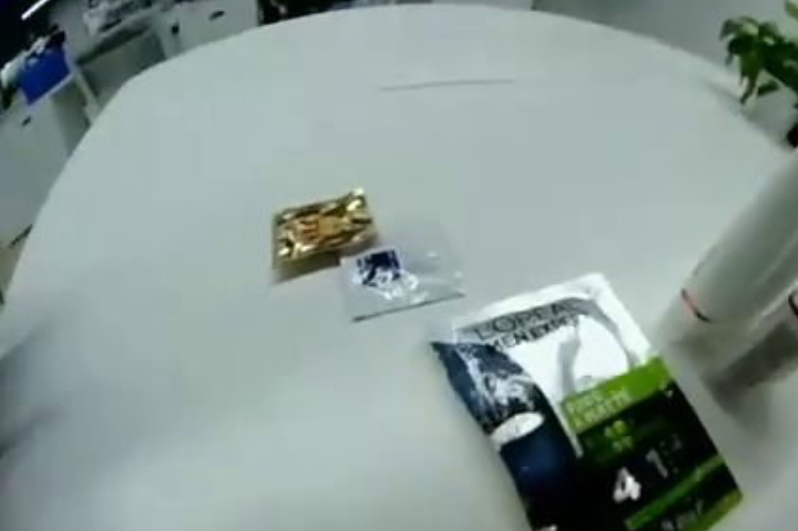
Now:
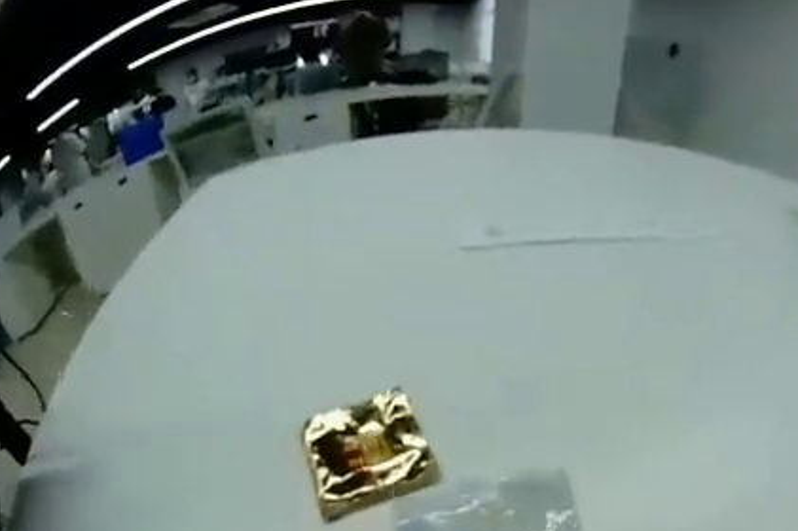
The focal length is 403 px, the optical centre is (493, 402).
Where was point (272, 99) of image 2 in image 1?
[174, 6]
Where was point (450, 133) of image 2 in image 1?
[363, 9]
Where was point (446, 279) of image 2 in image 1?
[370, 109]
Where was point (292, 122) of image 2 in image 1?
[198, 22]
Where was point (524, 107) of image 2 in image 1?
out of view
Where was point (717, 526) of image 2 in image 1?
[604, 260]
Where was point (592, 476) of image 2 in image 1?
[497, 221]
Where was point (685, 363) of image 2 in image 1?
[575, 160]
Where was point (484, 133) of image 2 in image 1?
[398, 8]
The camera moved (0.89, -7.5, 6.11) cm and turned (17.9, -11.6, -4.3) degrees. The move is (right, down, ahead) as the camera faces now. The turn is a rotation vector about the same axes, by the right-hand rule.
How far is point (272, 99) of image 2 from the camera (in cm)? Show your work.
In image 1: (174, 6)
Lens distortion: too large to triangulate
Depth by eye ~ 273.8 cm
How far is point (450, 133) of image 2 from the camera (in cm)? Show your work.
In image 1: (363, 9)
Lens distortion: too large to triangulate
Depth by eye ~ 73.9 cm
